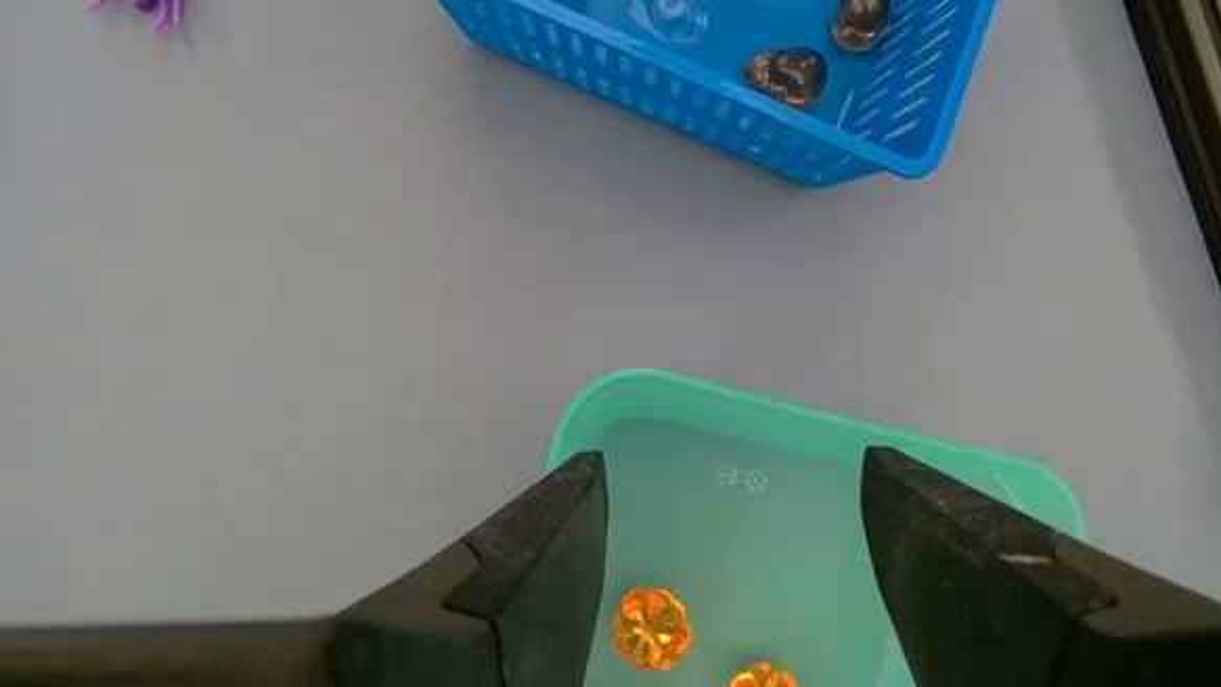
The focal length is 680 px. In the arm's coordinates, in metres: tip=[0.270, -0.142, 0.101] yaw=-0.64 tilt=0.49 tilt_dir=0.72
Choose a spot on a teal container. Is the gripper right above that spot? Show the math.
Teal container: at (734, 463)
Where the gripper would land: (666, 479)
Gap right in the picture ≈ 0.021 m
Gap up in the picture ≈ 0.005 m
Picture right, in the arm's axes = (cos(yaw), sin(yaw)) = (cos(-0.64), sin(-0.64)) = (0.802, -0.597)
Picture up, in the arm's axes = (-sin(yaw), cos(yaw)) = (0.597, 0.802)
Move = gap right × picture right + gap up × picture up = 0.021 × (0.802, -0.597) + 0.005 × (0.597, 0.802) = (0.020, -0.009) m
Target = tip + move = (0.270, -0.142) + (0.020, -0.009) = (0.290, -0.151) m
Length of the move = √(0.020² + (-0.009)²) = 0.022 m
Lined up (within 0.02 m)? 0.022 ≥ 0.02, so no
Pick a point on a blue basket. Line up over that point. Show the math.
Blue basket: at (654, 53)
Where the gripper would land: (666, 479)
Gap right in the picture ≈ -0.009 m
Gap up in the picture ≈ 0.103 m
Picture right, in the arm's axes = (cos(yaw), sin(yaw)) = (cos(-0.64), sin(-0.64)) = (0.802, -0.597)
Picture up, in the arm's axes = (-sin(yaw), cos(yaw)) = (0.597, 0.802)
Move = gap right × picture right + gap up × picture up = -0.009 × (0.802, -0.597) + 0.103 × (0.597, 0.802) = (0.054, 0.088) m
Target = tip + move = (0.270, -0.142) + (0.054, 0.088) = (0.324, -0.054) m
Length of the move = √(0.054² + 0.088²) = 0.103 m
Already lined up (within 0.02 m)? 0.103 ≥ 0.02, so no
